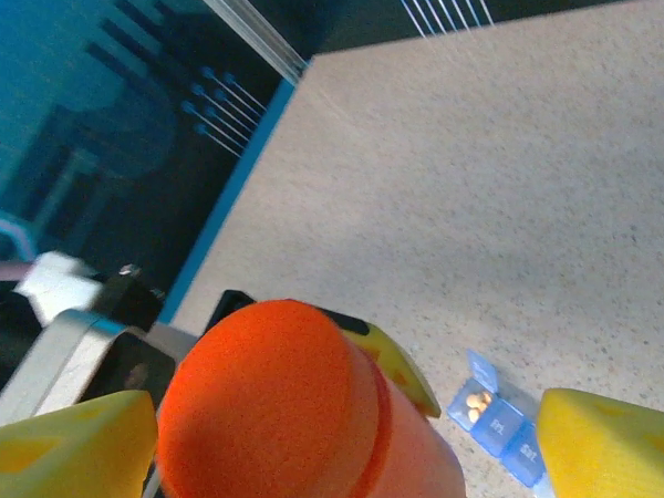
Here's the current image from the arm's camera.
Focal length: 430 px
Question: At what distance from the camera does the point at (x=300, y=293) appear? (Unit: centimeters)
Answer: Approximately 57.4 centimeters.

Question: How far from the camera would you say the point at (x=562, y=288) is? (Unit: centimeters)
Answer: About 36.8 centimeters.

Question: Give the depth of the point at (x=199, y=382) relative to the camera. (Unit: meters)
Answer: 0.094 meters, roughly.

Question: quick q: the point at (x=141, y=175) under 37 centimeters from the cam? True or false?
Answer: false

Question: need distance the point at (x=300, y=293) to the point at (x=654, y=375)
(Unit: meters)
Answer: Just about 0.386 meters.

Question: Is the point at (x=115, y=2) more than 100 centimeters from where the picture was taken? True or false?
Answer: false

